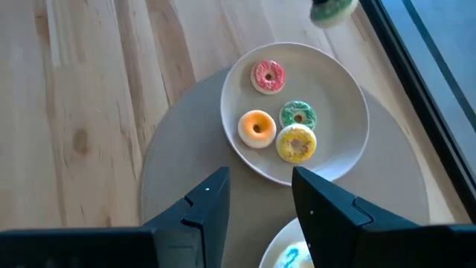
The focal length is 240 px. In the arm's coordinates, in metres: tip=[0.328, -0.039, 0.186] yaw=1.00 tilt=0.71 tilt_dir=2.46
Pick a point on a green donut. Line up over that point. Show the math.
Green donut: pixel (297, 115)
Spot straight below the gripper: (232, 205)
Offset right in the image ≈ 0.081 m
Offset up in the image ≈ 0.113 m
Image right, in the arm's axes = (cos(yaw), sin(yaw)) = (cos(1.00), sin(1.00)) = (0.540, 0.841)
Image up, in the arm's axes = (-sin(yaw), cos(yaw)) = (-0.841, 0.540)
Move = offset right * image right + offset up * image up = 0.081 * (0.540, 0.841) + 0.113 * (-0.841, 0.540) = (-0.051, 0.129) m
New position = tip + move = (0.328, -0.039) + (-0.051, 0.129) = (0.277, 0.090) m
Distance to move = sqrt((-0.051)^2 + 0.129^2) = 0.139 m
Lined up before the move (within 0.02 m)? 0.139 >= 0.02, so no
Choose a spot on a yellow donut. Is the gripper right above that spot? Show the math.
Yellow donut: pixel (297, 144)
Spot straight below the gripper: (232, 205)
Offset right in the image ≈ 0.074 m
Offset up in the image ≈ 0.069 m
Image right, in the arm's axes = (cos(yaw), sin(yaw)) = (cos(1.00), sin(1.00)) = (0.540, 0.841)
Image up, in the arm's axes = (-sin(yaw), cos(yaw)) = (-0.841, 0.540)
Move = offset right * image right + offset up * image up = 0.074 * (0.540, 0.841) + 0.069 * (-0.841, 0.540) = (-0.018, 0.099) m
New position = tip + move = (0.328, -0.039) + (-0.018, 0.099) = (0.310, 0.060) m
Distance to move = sqrt((-0.018)^2 + 0.099^2) = 0.101 m
Lined up (within 0.02 m)? 0.101 >= 0.02, so no
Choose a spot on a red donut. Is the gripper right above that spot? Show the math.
Red donut: pixel (268, 77)
Spot straight below the gripper: (232, 205)
Offset right in the image ≈ 0.044 m
Offset up in the image ≈ 0.168 m
Image right, in the arm's axes = (cos(yaw), sin(yaw)) = (cos(1.00), sin(1.00)) = (0.540, 0.841)
Image up, in the arm's axes = (-sin(yaw), cos(yaw)) = (-0.841, 0.540)
Move = offset right * image right + offset up * image up = 0.044 * (0.540, 0.841) + 0.168 * (-0.841, 0.540) = (-0.118, 0.128) m
New position = tip + move = (0.328, -0.039) + (-0.118, 0.128) = (0.210, 0.089) m
Distance to move = sqrt((-0.118)^2 + 0.128^2) = 0.174 m
Lined up (within 0.02 m)? 0.174 >= 0.02, so no
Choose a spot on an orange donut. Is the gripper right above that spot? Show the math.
Orange donut: pixel (258, 129)
Spot straight below the gripper: (232, 205)
Offset right in the image ≈ 0.029 m
Offset up in the image ≈ 0.091 m
Image right, in the arm's axes = (cos(yaw), sin(yaw)) = (cos(1.00), sin(1.00)) = (0.540, 0.841)
Image up, in the arm's axes = (-sin(yaw), cos(yaw)) = (-0.841, 0.540)
Move = offset right * image right + offset up * image up = 0.029 * (0.540, 0.841) + 0.091 * (-0.841, 0.540) = (-0.061, 0.074) m
New position = tip + move = (0.328, -0.039) + (-0.061, 0.074) = (0.267, 0.035) m
Distance to move = sqrt((-0.061)^2 + 0.074^2) = 0.096 m
Lined up (within 0.02 m)? 0.096 >= 0.02, so no
